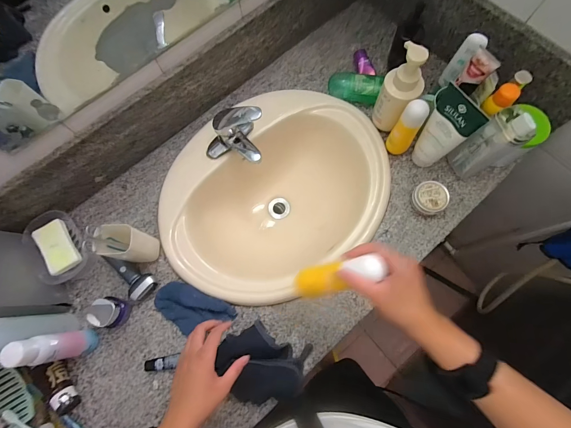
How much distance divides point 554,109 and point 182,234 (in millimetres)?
818

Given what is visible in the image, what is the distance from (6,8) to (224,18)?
65.7 centimetres

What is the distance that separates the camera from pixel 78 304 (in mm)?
608

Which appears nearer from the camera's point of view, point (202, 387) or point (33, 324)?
point (202, 387)

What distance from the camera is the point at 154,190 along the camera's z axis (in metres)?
0.675

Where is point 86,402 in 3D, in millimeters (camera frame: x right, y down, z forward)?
(-370, 350, 554)

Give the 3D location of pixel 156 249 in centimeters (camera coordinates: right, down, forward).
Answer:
(-26.9, 7.3, 61.9)

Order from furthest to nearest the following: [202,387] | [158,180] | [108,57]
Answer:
1. [158,180]
2. [108,57]
3. [202,387]

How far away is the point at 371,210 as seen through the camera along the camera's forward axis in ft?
2.078

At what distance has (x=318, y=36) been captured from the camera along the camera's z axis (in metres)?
0.778

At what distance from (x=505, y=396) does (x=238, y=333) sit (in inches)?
16.53

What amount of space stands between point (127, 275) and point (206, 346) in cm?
26.1

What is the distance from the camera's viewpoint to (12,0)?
858mm

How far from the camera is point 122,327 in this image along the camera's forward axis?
591 millimetres

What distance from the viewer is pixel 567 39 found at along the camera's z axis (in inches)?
23.17

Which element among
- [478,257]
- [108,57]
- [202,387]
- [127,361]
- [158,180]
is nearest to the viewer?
[202,387]

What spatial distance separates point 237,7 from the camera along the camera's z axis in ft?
1.940

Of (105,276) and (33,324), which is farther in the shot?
(105,276)

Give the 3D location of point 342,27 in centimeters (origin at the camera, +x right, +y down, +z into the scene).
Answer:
(15.0, -48.9, 78.0)

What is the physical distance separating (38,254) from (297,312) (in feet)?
1.744

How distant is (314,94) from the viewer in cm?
72.6

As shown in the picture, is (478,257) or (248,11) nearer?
(248,11)

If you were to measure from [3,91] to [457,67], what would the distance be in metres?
0.917
